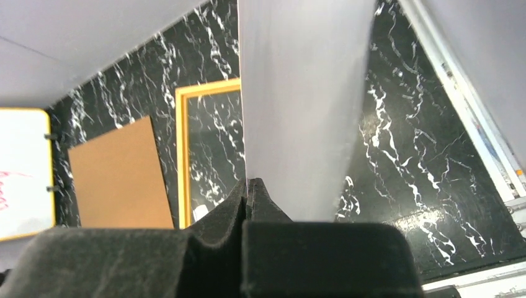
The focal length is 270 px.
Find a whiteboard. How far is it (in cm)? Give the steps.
Location: (26, 162)
Opposite edges: (27, 108), (27, 235)
Span in the image = 235 − 108 = 127 px
True span ≈ 34.8 cm
Depth = focal length × true span / span in the image = 270 × 34.8 / 127 = 74.0 cm
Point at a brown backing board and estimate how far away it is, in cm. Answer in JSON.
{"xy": [115, 167], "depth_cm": 71.0}
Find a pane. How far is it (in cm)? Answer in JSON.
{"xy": [216, 148], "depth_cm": 61.5}
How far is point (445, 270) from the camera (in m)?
0.459
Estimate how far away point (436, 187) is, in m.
0.469
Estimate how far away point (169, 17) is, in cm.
65.8
